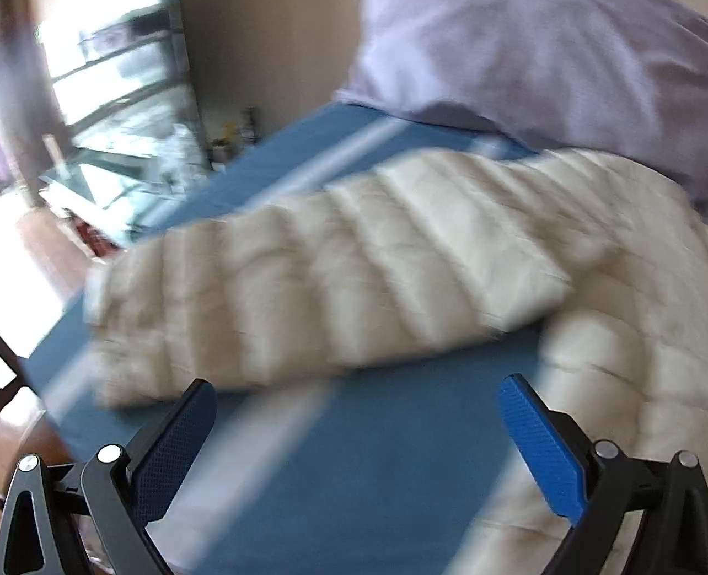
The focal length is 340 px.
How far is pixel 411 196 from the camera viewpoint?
0.228 m

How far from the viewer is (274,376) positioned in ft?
0.520

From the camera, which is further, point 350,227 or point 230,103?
point 230,103

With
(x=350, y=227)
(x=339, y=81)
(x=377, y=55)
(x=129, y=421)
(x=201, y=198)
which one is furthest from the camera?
(x=339, y=81)

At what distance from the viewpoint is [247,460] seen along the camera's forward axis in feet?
0.438

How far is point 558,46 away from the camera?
10.32 inches

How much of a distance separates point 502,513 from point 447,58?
438mm

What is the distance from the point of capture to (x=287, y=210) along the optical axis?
0.235 m

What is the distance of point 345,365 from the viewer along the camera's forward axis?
166 millimetres

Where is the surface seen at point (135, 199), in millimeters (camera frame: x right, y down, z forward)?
(-554, -220, 699)

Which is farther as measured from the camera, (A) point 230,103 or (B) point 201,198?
(A) point 230,103

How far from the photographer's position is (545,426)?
0.071 m

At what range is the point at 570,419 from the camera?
0.072 m

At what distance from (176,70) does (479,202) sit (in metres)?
0.853

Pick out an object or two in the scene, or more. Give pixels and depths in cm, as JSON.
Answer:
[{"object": "blue sheet", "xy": [360, 476], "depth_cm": 12.9}]

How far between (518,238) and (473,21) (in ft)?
1.064

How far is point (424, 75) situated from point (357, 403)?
0.383 meters

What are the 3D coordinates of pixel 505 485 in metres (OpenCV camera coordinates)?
(0.068, 0.090, 0.121)
